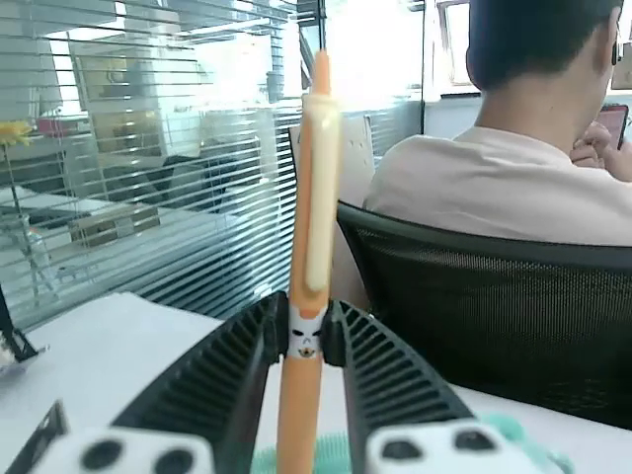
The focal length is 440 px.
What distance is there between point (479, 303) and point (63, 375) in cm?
48.7

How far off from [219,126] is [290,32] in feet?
1.245

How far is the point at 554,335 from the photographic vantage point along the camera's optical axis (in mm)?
495

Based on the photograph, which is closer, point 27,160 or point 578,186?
point 578,186

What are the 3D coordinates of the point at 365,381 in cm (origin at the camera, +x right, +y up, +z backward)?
(0.9, -3.1, -9.7)

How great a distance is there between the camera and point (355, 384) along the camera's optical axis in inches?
3.82

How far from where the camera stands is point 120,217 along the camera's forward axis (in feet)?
2.874

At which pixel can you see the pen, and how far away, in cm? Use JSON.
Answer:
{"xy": [314, 248], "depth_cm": 12.7}

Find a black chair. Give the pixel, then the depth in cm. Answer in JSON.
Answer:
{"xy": [494, 297], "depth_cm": 49.8}

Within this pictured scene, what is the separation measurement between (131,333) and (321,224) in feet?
1.806

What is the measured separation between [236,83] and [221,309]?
0.561m

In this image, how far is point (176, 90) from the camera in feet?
3.141

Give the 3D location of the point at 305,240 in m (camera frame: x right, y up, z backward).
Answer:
(-0.006, -0.001, -0.127)

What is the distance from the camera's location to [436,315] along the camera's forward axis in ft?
1.824

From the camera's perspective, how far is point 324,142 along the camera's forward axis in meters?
0.122

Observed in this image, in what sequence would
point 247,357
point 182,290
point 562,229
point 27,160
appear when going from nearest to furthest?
point 247,357
point 562,229
point 27,160
point 182,290

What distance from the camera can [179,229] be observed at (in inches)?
39.15

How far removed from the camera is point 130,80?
868 millimetres
